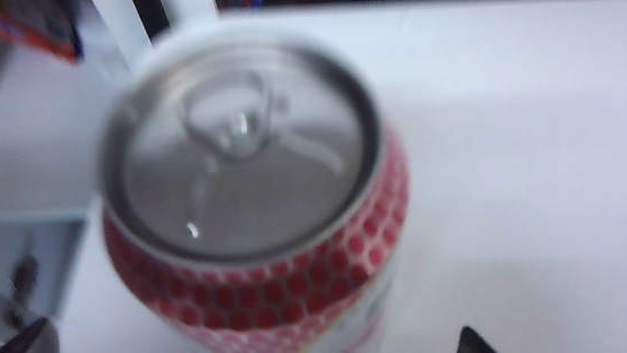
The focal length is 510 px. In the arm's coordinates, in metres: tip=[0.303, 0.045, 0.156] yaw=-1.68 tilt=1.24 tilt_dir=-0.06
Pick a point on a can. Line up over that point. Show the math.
Can: at (251, 226)
Going straight down, the gripper lands at: (253, 334)
Error right in the image ≈ 0.003 m
Error up in the image ≈ 0.013 m
Image right, in the arm's axes = (cos(yaw), sin(yaw)) = (cos(-1.68), sin(-1.68)) = (-0.109, -0.994)
Image up, in the arm's axes = (-sin(yaw), cos(yaw)) = (0.994, -0.109)
Move = error right × image right + error up × image up = 0.003 × (-0.109, -0.994) + 0.013 × (0.994, -0.109) = (0.013, -0.004) m
New position = tip + move = (0.303, 0.045) + (0.013, -0.004) = (0.316, 0.041) m
Distance to move = √(0.013² + (-0.004)²) = 0.014 m
Lined up already (within 0.02 m)? 0.014 < 0.02, so yes
